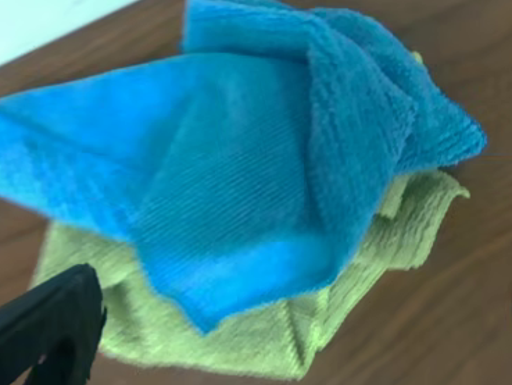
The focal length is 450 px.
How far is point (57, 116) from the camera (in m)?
0.214
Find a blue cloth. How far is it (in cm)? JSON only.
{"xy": [222, 152], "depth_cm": 17.9}
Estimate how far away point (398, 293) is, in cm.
20.7
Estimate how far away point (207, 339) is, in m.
0.192
